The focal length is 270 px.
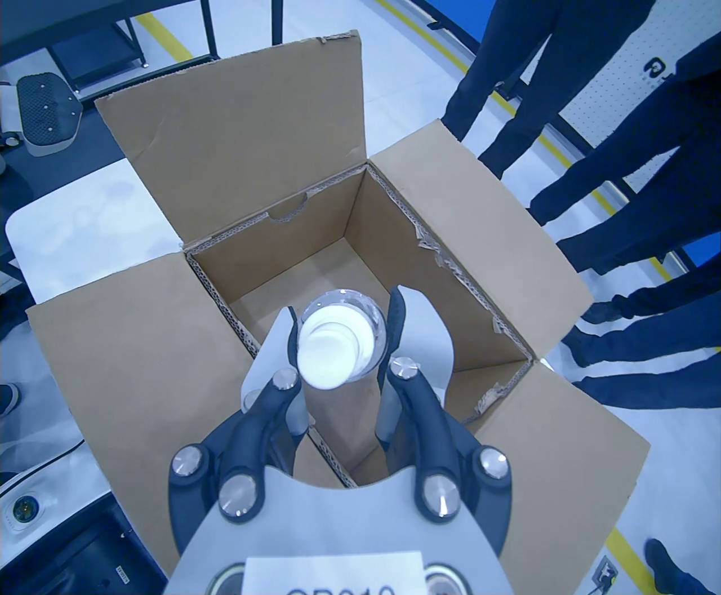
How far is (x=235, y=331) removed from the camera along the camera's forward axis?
23.3 centimetres

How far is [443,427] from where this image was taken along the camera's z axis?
7.3cm

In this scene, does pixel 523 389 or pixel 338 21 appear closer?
pixel 523 389

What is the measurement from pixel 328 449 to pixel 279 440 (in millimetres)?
172

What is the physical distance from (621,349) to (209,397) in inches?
56.66

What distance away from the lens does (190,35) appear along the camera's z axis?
131.3 cm

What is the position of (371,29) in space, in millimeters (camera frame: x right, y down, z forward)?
(108, -1781, 1687)

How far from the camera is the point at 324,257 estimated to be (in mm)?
435

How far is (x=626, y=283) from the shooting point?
4.734 ft

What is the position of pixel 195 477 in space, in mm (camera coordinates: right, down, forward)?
(-39, 45, 65)

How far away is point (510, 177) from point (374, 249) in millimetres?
1576

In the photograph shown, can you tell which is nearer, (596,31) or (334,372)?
(334,372)

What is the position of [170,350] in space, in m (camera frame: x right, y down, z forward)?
(-0.140, 0.042, 0.203)

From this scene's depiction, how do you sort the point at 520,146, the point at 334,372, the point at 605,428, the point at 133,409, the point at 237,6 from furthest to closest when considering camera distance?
the point at 237,6, the point at 520,146, the point at 605,428, the point at 133,409, the point at 334,372

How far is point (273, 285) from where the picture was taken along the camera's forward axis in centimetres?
40.1

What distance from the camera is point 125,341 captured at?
194 millimetres

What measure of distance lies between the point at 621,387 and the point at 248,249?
1.342m

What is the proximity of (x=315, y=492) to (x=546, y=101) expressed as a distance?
1.238 m

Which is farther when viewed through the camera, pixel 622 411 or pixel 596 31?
pixel 622 411

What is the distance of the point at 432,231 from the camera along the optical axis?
0.308 metres

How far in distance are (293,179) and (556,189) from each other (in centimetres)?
139.0

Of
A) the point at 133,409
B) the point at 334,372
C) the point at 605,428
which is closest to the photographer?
the point at 334,372

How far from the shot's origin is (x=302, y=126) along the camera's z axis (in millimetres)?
247
